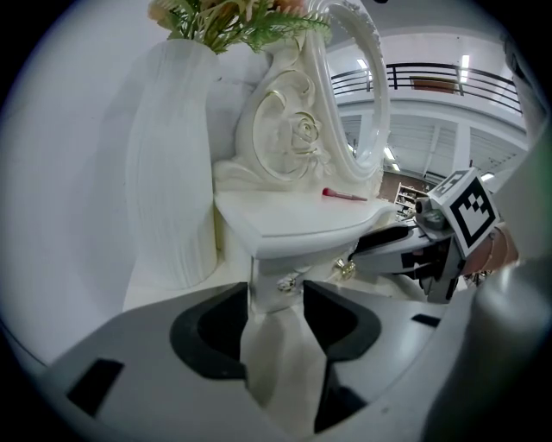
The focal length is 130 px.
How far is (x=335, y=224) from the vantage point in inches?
3.74

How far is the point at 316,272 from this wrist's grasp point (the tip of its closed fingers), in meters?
0.031

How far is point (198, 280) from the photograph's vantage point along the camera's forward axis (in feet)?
0.413

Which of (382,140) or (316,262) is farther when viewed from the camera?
(382,140)

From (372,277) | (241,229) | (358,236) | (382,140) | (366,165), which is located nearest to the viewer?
(241,229)

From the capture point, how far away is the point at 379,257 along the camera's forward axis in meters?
0.123

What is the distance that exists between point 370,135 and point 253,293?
2.241ft

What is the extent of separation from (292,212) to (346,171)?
0.858ft

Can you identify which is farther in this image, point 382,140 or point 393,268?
point 382,140

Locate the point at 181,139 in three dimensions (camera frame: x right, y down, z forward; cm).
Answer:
(-7.9, -6.9, 8.4)

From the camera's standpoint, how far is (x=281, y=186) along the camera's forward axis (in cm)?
20.7

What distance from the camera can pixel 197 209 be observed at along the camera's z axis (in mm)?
115

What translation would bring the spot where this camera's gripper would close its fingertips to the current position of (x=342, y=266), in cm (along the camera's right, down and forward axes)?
(7.8, 0.5, 4.2)

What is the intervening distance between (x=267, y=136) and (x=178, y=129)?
115mm

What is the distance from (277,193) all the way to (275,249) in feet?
0.451

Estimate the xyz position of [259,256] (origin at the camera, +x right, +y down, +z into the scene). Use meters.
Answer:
(-0.009, 0.018, 0.065)

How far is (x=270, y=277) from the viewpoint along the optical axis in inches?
3.58

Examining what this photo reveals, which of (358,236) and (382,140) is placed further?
(382,140)

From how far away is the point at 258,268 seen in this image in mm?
85

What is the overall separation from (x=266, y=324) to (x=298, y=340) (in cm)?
3.3

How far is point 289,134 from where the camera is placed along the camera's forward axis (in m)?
0.163

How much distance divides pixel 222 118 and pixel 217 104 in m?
0.021

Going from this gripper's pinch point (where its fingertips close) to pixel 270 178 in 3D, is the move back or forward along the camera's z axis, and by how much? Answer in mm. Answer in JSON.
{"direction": "forward", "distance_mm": 74}

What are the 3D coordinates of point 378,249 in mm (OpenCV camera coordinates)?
(122, 33, 130)

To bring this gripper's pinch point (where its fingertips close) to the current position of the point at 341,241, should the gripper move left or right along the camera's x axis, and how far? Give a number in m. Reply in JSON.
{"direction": "right", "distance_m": 0.040}

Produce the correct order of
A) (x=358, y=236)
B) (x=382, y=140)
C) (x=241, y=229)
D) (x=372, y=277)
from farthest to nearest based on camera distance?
(x=382, y=140) > (x=372, y=277) > (x=358, y=236) > (x=241, y=229)

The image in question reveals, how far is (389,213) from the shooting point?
1.310 feet
